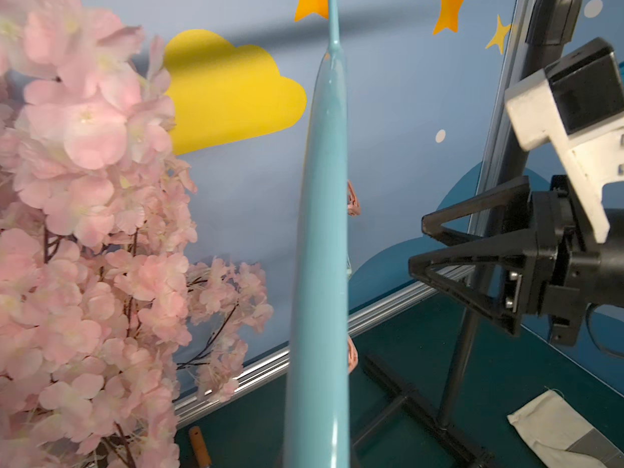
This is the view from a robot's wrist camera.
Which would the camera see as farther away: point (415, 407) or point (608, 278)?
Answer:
point (415, 407)
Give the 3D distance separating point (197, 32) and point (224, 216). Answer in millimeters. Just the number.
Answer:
223
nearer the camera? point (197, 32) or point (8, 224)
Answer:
point (8, 224)
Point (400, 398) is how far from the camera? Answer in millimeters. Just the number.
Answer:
628
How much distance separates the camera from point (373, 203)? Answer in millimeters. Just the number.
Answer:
676
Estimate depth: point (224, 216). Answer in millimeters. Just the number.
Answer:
513
